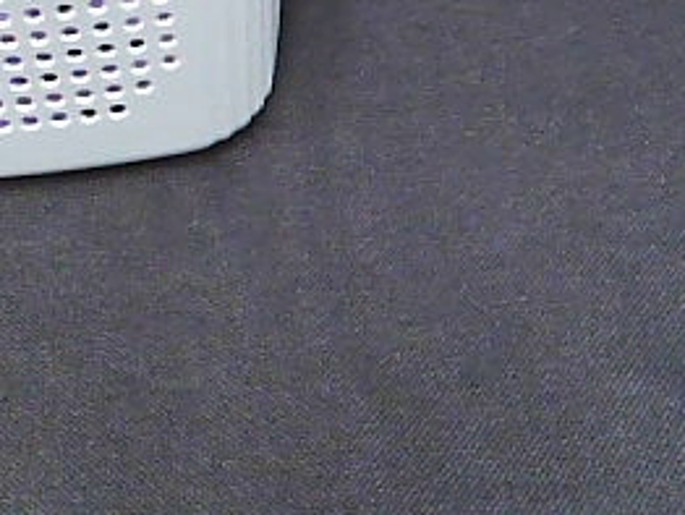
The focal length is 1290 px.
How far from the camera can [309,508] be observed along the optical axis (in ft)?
1.271

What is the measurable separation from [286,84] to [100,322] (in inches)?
4.78

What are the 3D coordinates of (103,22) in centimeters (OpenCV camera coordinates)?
(-7.5, -7.4, 39.6)

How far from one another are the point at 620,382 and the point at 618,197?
0.072 m

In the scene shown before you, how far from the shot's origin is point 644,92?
0.482 m

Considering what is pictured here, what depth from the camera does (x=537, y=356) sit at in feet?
1.371

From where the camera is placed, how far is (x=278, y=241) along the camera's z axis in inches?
17.41

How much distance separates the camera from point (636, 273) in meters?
0.436

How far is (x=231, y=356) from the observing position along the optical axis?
0.416 metres

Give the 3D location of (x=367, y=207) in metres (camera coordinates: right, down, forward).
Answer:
(0.009, -0.017, 0.451)

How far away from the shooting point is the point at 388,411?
0.405 m

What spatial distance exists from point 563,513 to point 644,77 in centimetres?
17.8

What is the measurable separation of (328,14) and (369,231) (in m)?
0.109

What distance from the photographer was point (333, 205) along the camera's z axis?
45.2 centimetres

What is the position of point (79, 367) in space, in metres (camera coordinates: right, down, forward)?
(-0.085, 0.036, 0.414)

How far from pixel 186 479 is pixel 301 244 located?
93mm

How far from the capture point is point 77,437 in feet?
1.309

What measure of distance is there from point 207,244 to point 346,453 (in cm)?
9.1
